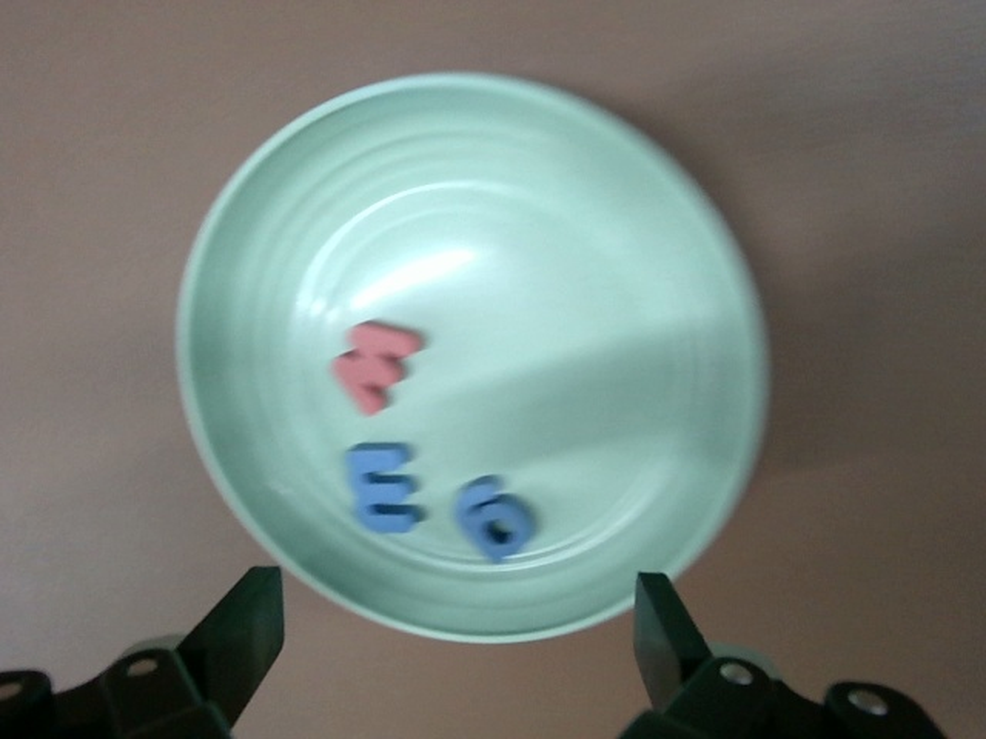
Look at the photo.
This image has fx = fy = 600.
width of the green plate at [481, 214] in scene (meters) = 0.199
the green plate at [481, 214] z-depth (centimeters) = 20.4
